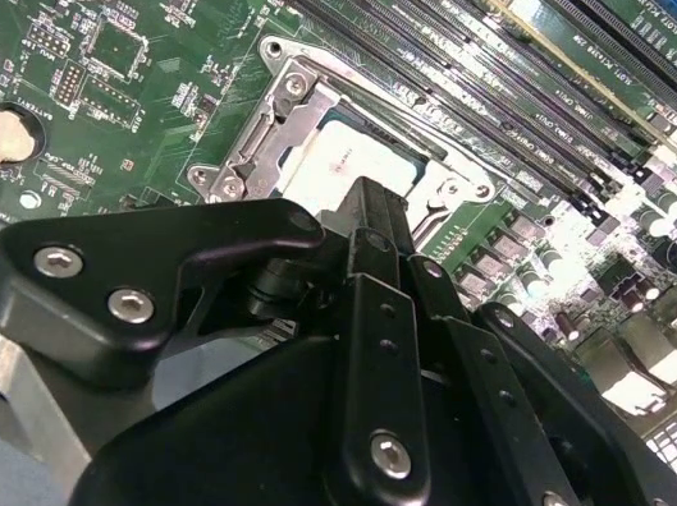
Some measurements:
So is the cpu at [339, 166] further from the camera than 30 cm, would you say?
No.

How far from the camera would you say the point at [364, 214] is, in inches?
Looks like 5.6 in.

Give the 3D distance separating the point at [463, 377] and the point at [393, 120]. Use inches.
My estimate is 4.5 in.

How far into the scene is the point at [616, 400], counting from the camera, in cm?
Its depth is about 21.7 cm.

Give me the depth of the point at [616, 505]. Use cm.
I'd estimate 8.6 cm.

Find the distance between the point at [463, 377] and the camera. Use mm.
Looks like 91 mm.

